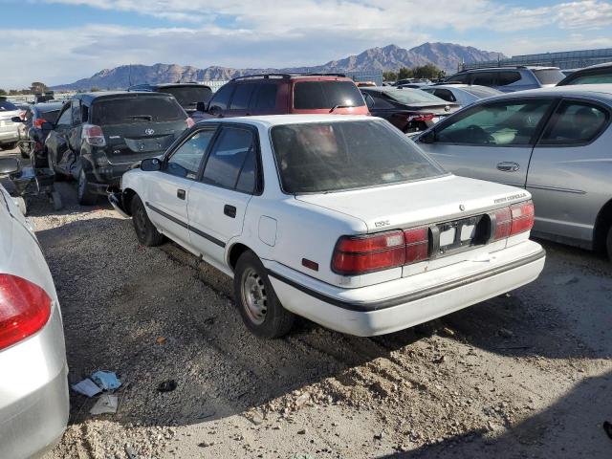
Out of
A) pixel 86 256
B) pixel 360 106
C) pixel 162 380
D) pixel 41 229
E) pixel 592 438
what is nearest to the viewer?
pixel 592 438

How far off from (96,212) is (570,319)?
635 cm

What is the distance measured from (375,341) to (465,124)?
3286 mm

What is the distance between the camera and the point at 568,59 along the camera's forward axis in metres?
33.2

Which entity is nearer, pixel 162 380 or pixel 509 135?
pixel 162 380

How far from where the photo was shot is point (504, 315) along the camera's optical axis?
411cm

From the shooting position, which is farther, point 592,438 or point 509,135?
point 509,135

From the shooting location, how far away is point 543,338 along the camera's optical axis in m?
3.74

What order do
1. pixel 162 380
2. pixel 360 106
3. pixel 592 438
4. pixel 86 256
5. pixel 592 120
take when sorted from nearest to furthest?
pixel 592 438
pixel 162 380
pixel 592 120
pixel 86 256
pixel 360 106

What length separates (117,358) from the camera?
3.66 meters

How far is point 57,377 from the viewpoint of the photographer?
2.25 m

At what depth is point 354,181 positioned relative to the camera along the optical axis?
367 cm

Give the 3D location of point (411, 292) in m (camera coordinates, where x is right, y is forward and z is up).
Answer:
(0.60, 3.05, -0.36)

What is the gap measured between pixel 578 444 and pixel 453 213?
1.38 metres

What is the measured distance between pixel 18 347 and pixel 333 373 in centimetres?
190

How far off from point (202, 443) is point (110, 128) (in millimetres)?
5948

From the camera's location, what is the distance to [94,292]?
190 inches

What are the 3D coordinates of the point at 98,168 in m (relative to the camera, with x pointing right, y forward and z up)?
(-2.95, 7.56, 0.86)

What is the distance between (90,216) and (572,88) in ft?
20.4

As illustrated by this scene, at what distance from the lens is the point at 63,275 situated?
206 inches

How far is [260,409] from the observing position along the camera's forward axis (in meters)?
3.07

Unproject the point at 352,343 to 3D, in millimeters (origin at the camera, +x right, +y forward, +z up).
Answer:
(325, 3740, -801)

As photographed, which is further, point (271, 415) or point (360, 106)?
point (360, 106)
